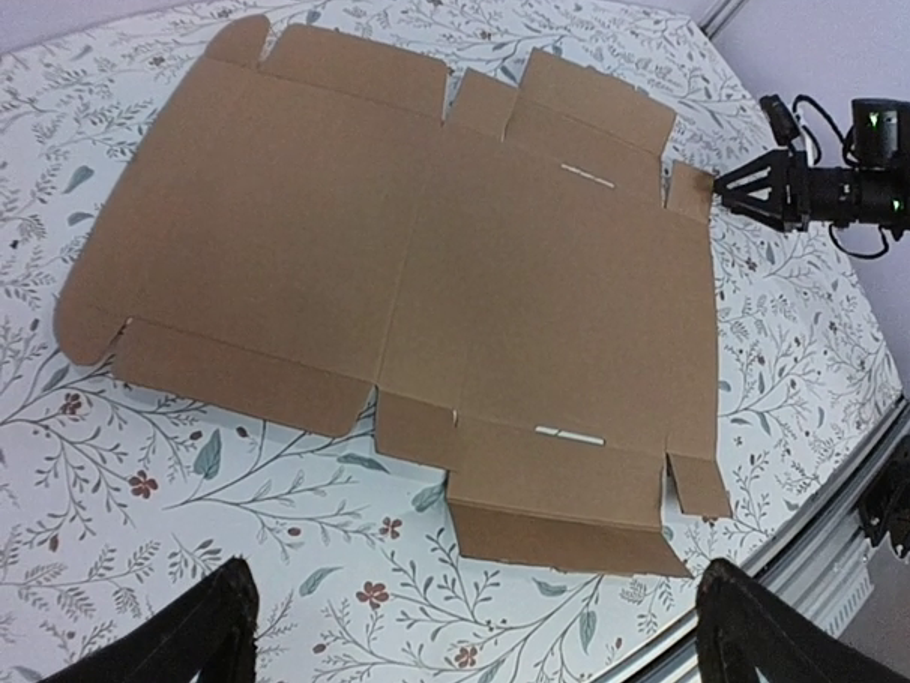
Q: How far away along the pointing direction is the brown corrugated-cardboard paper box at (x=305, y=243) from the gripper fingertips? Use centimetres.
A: Close to 29.1 cm.
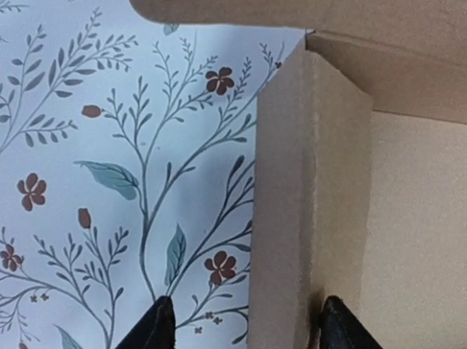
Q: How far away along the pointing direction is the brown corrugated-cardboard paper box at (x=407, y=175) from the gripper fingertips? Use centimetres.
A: Close to 8.5 cm.
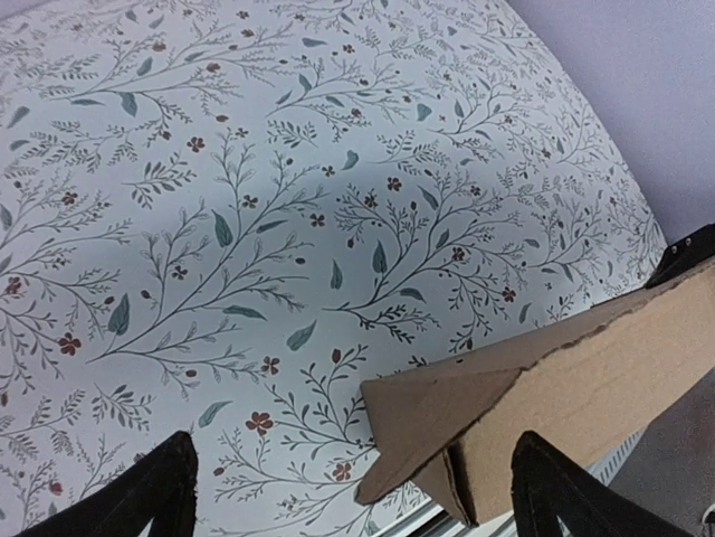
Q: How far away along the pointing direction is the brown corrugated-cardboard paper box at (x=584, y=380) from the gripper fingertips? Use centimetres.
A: Close to 3.9 cm.
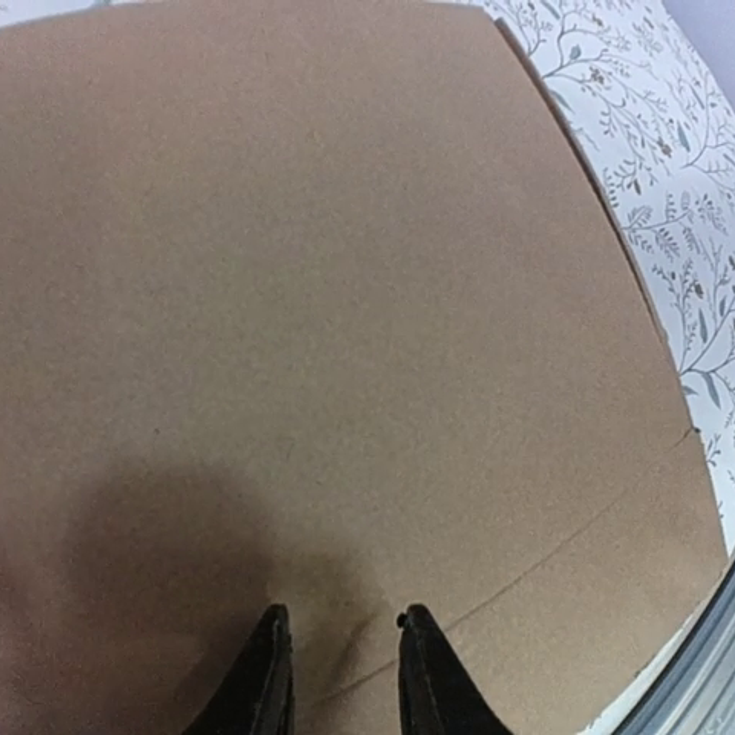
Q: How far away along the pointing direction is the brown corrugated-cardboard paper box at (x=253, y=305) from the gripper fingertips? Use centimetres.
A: Close to 4.0 cm.
